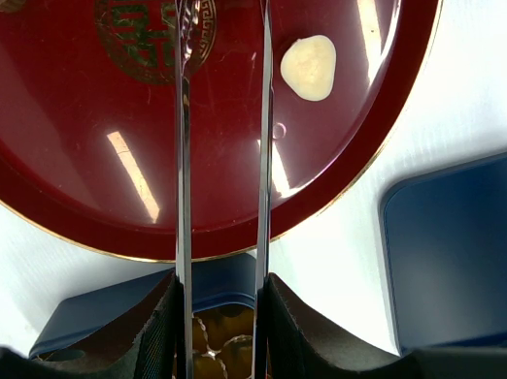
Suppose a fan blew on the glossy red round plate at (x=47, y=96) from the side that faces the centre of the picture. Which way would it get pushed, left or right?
left

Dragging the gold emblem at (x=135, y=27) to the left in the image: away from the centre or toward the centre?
away from the centre

